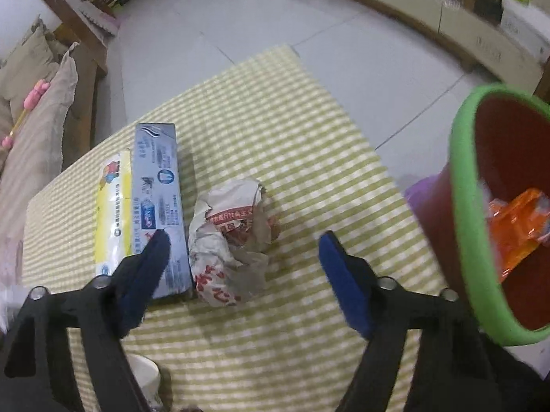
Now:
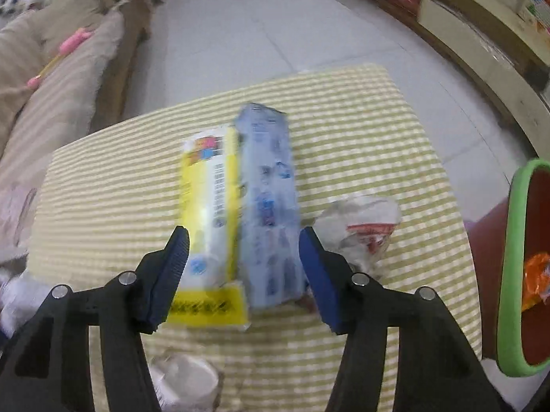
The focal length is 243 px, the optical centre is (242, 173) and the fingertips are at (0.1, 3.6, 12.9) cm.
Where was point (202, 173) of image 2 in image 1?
[107, 194]
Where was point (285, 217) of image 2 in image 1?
[165, 218]
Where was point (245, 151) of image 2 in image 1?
[133, 167]
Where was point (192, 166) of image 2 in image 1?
[102, 190]
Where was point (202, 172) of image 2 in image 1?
[107, 193]
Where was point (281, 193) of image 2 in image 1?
[162, 198]
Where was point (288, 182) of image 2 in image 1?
[171, 186]
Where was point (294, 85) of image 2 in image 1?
[199, 91]
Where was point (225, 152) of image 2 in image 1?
[121, 173]
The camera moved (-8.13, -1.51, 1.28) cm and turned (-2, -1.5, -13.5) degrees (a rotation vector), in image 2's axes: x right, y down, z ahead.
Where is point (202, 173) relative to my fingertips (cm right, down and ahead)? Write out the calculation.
In image 1: (107, 194)
Lens distortion: too large to triangulate
Depth by eye ≈ 16.9 cm
Right of the camera = (x - centre x) × depth / focal length = (202 - 242) × 16.9 / 243 = -2.8 cm
Down from the camera = (y - centre y) × depth / focal length = (173 - 173) × 16.9 / 243 = 0.0 cm
From the fingertips = (right, down, depth) - fingertips = (-2.8, 0.0, 16.9) - (0.1, 3.6, 12.9) = (-2.9, -3.6, 4.0) cm
Between the fingers? no
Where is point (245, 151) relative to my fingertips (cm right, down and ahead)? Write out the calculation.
In image 1: (133, 167)
Lens distortion: too large to triangulate
Depth by eye ≈ 16.7 cm
Right of the camera = (x - centre x) × depth / focal length = (245 - 242) × 16.7 / 243 = 0.2 cm
Down from the camera = (y - centre y) × depth / focal length = (151 - 173) × 16.7 / 243 = -1.5 cm
From the fingertips = (right, down, depth) - fingertips = (0.2, -1.5, 16.7) - (0.1, 3.6, 12.9) = (0.1, -5.1, 3.8) cm
Between the fingers? no
